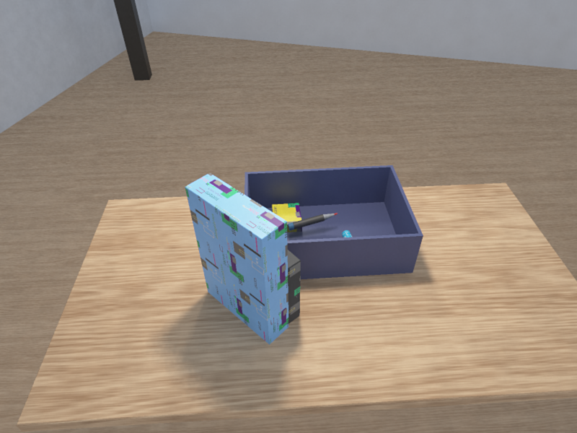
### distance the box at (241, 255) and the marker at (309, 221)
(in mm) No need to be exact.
353

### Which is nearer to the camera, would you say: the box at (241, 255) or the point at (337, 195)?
box at (241, 255)

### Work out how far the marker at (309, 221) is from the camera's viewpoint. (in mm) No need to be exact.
1044

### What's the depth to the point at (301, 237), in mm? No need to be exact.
1063

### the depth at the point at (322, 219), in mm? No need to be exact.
1048

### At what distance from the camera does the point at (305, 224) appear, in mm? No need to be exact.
1043

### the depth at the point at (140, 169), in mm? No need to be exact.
2732

